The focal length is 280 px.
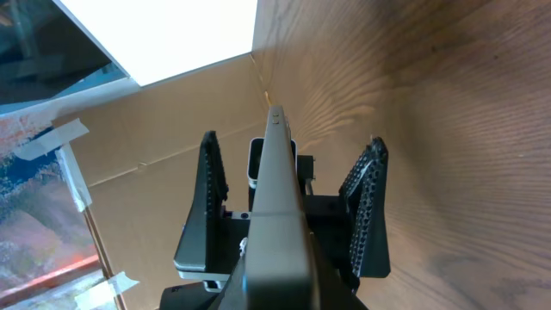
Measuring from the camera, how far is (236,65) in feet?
2.758

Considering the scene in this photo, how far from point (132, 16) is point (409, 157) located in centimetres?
56.4

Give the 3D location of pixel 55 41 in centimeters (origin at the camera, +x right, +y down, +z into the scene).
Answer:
(-47.8, -24.6, 60.9)

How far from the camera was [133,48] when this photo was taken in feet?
2.134

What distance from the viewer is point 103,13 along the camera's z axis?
52.3 cm

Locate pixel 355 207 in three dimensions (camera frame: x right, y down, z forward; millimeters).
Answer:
(54, 35, 181)

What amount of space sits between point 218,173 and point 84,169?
0.754 m

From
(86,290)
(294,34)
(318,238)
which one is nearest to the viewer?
(318,238)

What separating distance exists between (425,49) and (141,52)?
25.26 inches

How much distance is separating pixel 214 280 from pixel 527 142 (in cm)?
22.4

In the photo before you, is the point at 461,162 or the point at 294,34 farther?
the point at 294,34

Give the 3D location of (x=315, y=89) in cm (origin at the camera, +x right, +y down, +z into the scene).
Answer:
(7.6, -11.5, 49.8)

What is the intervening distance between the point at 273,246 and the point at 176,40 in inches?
28.01

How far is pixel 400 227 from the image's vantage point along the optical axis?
0.390 meters

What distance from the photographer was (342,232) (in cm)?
19.1

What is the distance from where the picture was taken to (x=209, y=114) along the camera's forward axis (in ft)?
2.673

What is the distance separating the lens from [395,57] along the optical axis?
0.278 metres

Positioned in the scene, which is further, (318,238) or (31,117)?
(31,117)

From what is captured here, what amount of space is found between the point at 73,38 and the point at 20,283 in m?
0.636

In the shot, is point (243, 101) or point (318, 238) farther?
point (243, 101)

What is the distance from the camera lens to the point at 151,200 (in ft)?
2.520

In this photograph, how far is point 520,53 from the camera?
17.3 cm

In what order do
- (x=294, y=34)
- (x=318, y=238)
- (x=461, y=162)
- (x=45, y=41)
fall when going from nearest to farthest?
1. (x=318, y=238)
2. (x=461, y=162)
3. (x=294, y=34)
4. (x=45, y=41)
